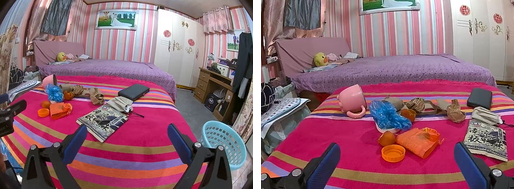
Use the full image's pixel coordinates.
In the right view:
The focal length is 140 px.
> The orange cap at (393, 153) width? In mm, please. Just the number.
41
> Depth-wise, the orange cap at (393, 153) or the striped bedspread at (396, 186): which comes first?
striped bedspread
